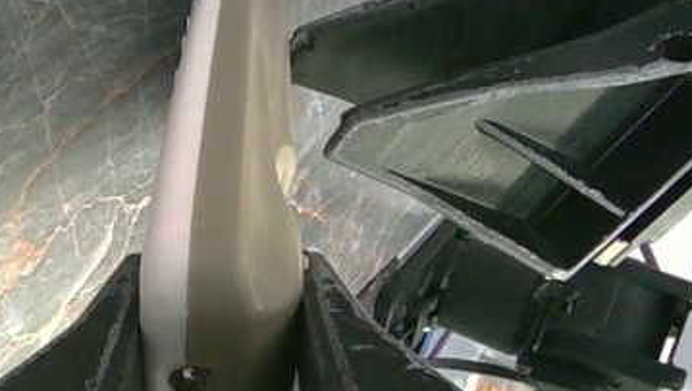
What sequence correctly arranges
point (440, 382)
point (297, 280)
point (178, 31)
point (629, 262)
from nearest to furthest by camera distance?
point (440, 382) → point (297, 280) → point (178, 31) → point (629, 262)

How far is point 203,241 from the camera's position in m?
0.10

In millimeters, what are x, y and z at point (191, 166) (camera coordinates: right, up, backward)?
(-22, 4, -118)

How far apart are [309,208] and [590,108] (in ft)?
0.47

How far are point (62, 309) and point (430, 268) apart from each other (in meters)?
0.34

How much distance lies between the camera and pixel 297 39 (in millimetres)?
208

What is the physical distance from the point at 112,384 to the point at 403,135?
0.383 feet

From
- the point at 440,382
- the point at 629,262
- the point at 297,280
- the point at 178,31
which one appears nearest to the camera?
the point at 440,382

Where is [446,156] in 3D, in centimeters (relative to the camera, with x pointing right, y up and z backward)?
(2.3, 0.9, -20.3)

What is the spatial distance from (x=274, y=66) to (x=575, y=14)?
109 millimetres

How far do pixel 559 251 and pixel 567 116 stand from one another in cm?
3.8

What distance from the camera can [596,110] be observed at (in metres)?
0.21

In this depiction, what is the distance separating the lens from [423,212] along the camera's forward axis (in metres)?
0.49

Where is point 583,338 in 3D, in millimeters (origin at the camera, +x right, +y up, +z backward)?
(130, -79, -490)

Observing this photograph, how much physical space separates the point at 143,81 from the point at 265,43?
5.1 cm

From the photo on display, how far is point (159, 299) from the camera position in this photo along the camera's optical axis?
102 millimetres

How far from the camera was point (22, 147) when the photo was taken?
168 mm

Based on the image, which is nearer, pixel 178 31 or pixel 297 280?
pixel 297 280

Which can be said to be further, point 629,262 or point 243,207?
point 629,262

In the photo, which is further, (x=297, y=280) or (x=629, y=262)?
(x=629, y=262)

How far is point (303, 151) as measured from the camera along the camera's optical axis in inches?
11.95

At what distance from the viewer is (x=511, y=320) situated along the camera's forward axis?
0.52 m

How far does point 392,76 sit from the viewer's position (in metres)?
0.22
